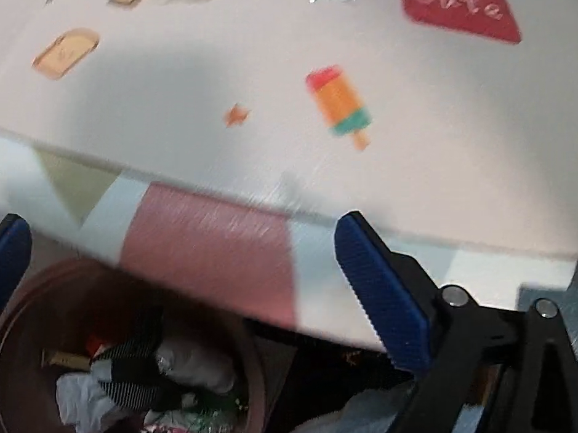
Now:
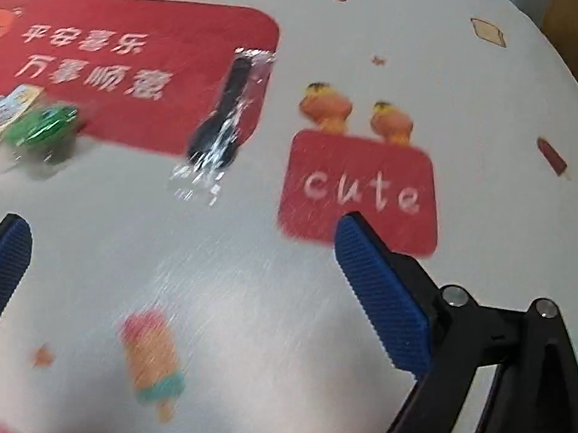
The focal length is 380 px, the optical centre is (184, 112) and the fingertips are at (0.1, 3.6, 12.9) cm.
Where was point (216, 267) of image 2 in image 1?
[370, 38]
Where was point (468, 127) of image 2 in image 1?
out of view
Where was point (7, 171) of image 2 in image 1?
[166, 3]
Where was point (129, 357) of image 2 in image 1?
[317, 100]
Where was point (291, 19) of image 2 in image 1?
out of view
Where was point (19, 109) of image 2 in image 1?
out of view
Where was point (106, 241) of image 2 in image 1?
[274, 30]
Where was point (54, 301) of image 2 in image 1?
[237, 73]
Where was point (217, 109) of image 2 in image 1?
out of view
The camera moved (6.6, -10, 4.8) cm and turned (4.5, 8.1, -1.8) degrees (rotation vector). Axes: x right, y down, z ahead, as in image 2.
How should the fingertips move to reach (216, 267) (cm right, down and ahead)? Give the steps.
In image 1: (370, 38)
Lens distortion: too large to triangulate
Depth by eye ≈ 17.5 cm
Right of the camera ≈ 1.6 cm
Down from the camera ≈ 7.6 cm
From the fingertips = (right, down, depth) − fingertips = (1.6, 7.6, 17.5) − (0.1, 3.6, 12.9) = (1.5, 4.0, 4.6) cm
Between the fingers? no
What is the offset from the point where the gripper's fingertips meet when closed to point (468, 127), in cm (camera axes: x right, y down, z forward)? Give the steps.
In image 1: out of view, so can't triangulate
Depth by eye ≈ 21.7 cm
Right of the camera ≈ 20.4 cm
Down from the camera ≈ 1.0 cm
From the fingertips = (right, down, depth) − fingertips = (20.4, 1.0, 21.7) − (0.1, 3.6, 12.9) = (20.3, -2.6, 8.8) cm
Between the fingers? no
